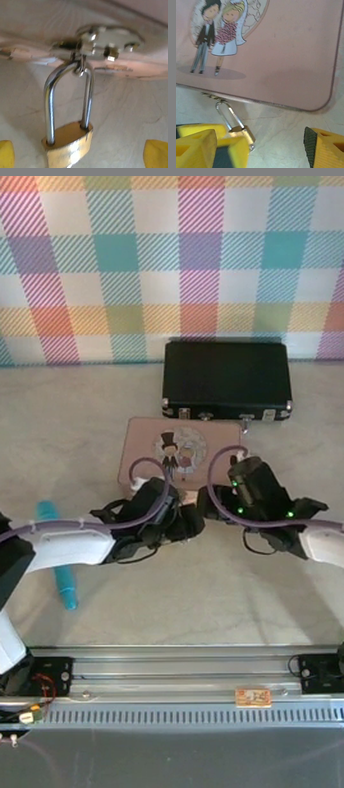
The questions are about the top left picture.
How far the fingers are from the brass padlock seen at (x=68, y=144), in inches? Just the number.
0.2
